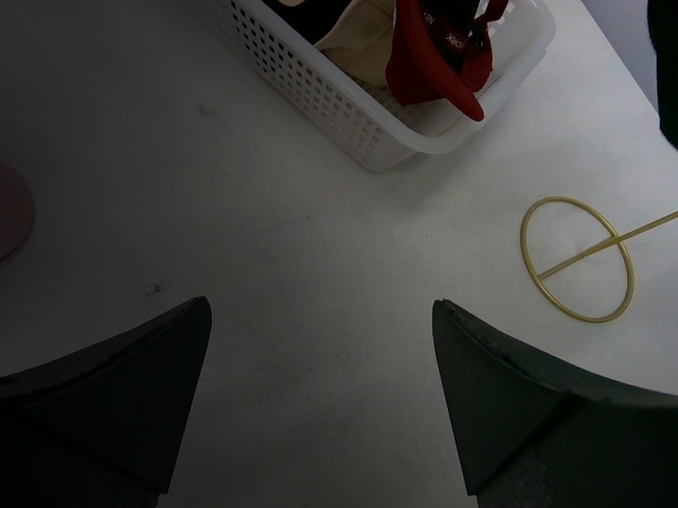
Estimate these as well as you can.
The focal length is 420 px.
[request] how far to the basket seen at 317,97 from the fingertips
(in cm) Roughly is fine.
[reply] About 25 cm from the basket seen at 317,97.
